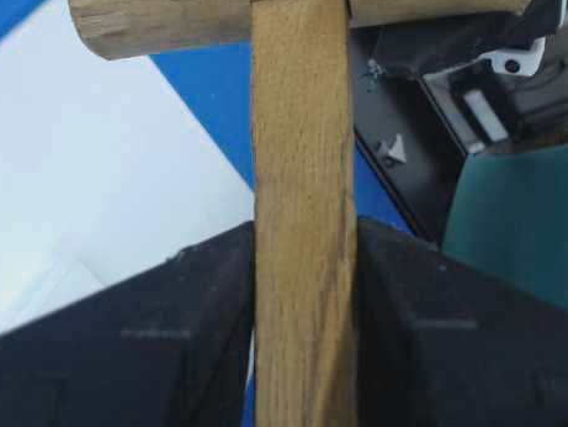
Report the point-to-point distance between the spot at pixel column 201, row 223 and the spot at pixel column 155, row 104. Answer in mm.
about 72 mm
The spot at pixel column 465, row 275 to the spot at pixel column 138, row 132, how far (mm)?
about 349 mm
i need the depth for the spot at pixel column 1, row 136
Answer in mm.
about 364 mm
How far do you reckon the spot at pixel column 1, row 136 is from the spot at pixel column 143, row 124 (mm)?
about 94 mm
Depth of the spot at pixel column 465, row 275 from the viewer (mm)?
about 108 mm
